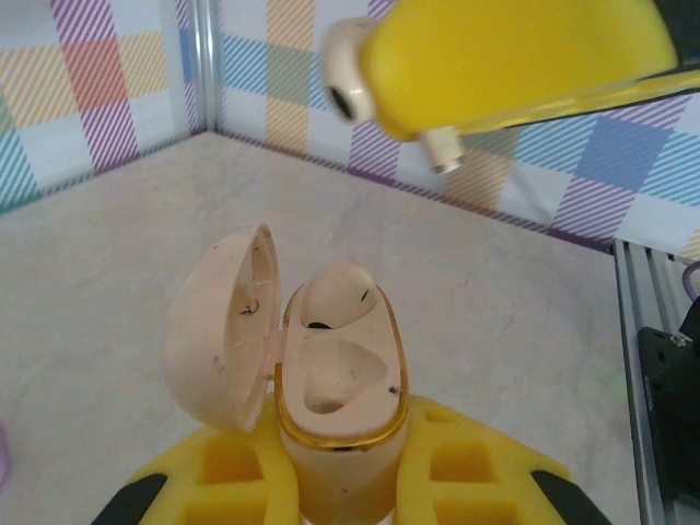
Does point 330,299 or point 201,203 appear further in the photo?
point 201,203

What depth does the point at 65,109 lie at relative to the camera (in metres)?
0.578

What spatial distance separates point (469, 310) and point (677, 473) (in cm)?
21.5

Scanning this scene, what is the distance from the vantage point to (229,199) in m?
0.605

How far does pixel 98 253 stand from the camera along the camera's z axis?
0.477m

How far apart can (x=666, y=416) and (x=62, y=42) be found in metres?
0.790

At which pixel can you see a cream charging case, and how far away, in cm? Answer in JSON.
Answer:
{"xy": [339, 416], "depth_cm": 6.4}

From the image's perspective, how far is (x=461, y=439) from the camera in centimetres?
6.9

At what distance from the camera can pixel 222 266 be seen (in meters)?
0.072

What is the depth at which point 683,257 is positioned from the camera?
61.4 centimetres

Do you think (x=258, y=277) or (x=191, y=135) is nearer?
(x=258, y=277)

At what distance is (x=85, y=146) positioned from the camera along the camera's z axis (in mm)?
623

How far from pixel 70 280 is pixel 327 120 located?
481 mm

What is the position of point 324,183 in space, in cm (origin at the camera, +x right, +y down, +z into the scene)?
(-3.1, -12.7, 67.8)

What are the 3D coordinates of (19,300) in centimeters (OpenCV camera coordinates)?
(-31.0, 3.5, 40.6)

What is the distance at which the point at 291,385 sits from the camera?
2.73 inches

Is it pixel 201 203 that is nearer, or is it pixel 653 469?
pixel 653 469

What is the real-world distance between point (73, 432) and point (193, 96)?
0.654 meters
